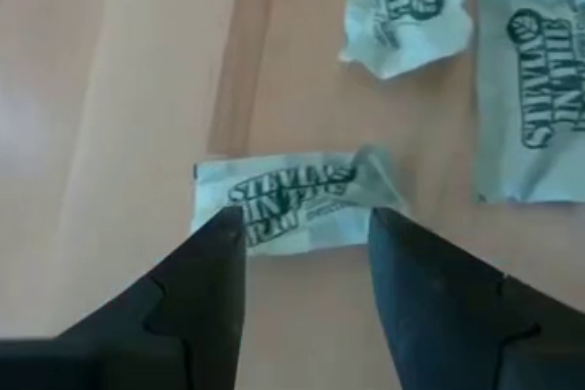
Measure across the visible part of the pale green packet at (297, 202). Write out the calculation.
Real size ≈ 5.0 cm
Edges: (194, 213), (399, 193)
Apparent size = √((399 − 194)² + (213 − 193)²) = 206 px
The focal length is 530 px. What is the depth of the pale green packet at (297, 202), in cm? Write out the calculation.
Distance = focal length × real size ÷ apparent size = 530 × 5.0 ÷ 206 = 12.9 cm
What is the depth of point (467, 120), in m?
0.124
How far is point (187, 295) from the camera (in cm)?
6.8
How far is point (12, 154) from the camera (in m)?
0.167
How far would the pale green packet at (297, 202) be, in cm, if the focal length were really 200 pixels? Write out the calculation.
Distance = focal length × real size ÷ apparent size = 200 × 5.0 ÷ 206 = 4.9 cm
